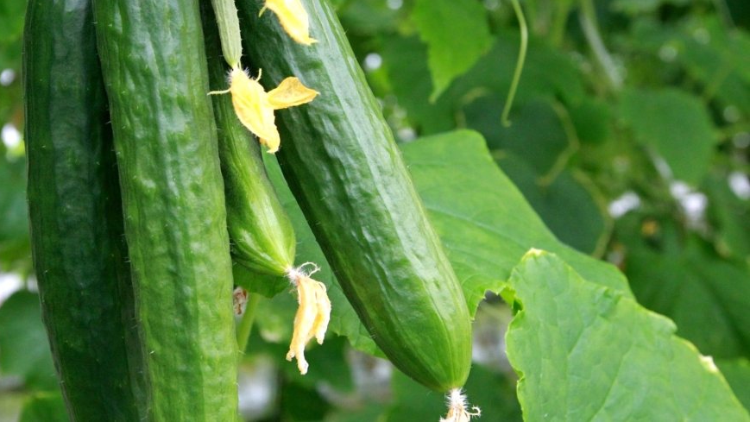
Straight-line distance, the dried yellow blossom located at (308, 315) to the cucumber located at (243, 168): 64 mm.
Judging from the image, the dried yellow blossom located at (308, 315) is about 41 mm long.
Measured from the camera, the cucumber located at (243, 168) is 588 mm away.
